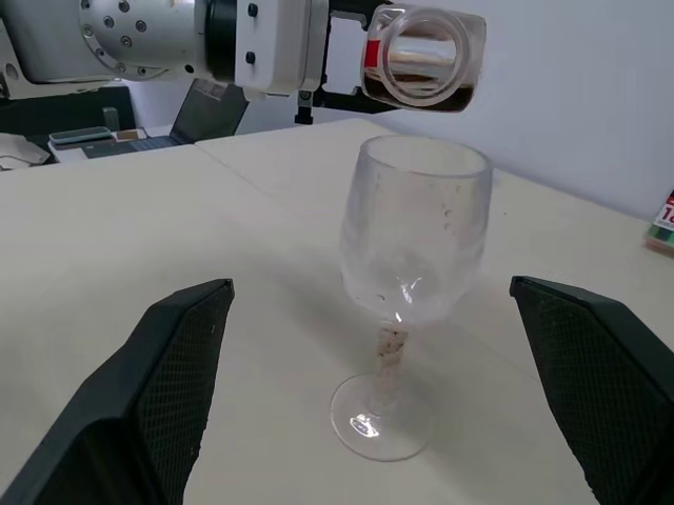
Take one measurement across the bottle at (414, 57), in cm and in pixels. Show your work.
True size ≈ 5.3 cm
Edges: (364, 50), (480, 67)
Size in the image = √((480 − 364)² + (67 − 50)²) = 117 px
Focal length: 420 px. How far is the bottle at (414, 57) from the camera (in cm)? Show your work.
Depth = focal length × true size / size in the image = 420 × 5.3 / 117 = 19.0 cm
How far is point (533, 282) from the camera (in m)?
0.10
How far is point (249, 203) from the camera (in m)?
0.55
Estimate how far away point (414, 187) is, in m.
0.16
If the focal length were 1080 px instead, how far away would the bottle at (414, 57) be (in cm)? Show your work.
Depth = focal length × true size / size in the image = 1080 × 5.3 / 117 = 48.9 cm
